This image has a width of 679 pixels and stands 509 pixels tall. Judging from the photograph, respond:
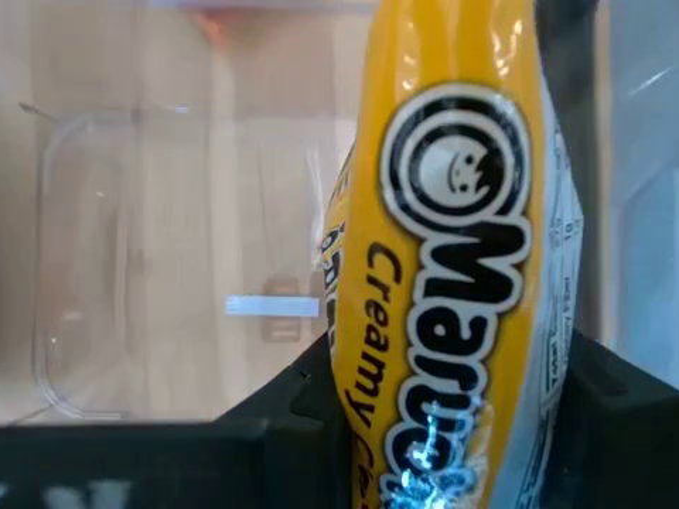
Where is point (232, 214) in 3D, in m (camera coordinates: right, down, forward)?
(-0.048, -0.018, 0.214)

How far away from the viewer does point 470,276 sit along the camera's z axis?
0.190 ft

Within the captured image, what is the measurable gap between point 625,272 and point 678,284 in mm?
27

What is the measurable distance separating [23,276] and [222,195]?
9.7 centimetres

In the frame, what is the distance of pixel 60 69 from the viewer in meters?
0.218

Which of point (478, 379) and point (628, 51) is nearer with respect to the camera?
point (478, 379)

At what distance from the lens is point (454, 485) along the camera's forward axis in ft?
0.213

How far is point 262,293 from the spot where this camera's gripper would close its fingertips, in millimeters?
118

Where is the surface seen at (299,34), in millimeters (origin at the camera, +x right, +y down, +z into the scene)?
(-18, -102, 213)

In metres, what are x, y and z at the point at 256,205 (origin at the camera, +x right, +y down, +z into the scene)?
(-0.037, -0.022, 0.214)

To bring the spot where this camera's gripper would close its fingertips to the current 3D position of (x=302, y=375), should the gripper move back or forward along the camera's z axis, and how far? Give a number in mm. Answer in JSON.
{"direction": "back", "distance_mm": 37}

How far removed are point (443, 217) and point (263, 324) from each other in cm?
16.7

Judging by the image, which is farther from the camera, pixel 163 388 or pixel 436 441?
pixel 163 388

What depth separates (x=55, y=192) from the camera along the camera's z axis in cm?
21.7

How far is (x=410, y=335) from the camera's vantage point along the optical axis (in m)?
0.061

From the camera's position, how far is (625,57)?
0.665 feet

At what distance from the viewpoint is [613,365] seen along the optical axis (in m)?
0.069

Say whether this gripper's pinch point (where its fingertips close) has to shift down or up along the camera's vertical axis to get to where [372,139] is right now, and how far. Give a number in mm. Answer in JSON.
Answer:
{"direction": "up", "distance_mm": 33}

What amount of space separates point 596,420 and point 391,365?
0.096 feet

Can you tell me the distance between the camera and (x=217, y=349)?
8.42 inches

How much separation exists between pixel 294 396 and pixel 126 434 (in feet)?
0.103

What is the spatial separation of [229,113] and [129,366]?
4.89 inches

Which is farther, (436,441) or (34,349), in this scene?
(34,349)

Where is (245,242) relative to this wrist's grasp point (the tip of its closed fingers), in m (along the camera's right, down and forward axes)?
(-0.062, -0.024, 0.106)

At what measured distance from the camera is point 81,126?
0.217m
